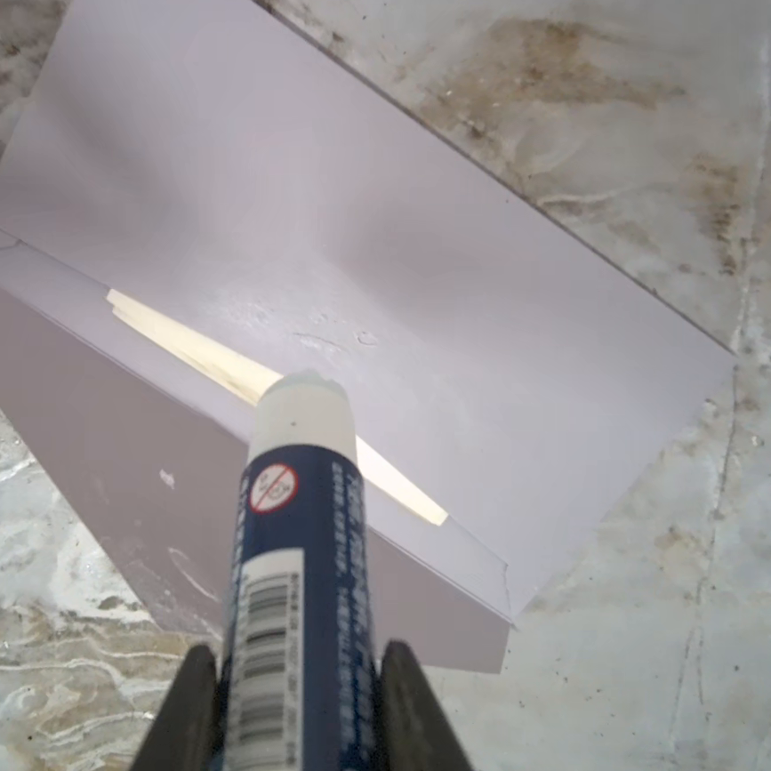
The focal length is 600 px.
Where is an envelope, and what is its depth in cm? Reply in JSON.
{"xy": [214, 185], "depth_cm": 18.2}
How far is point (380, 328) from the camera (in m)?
0.19
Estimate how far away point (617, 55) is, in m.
0.17
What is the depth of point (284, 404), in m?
0.13
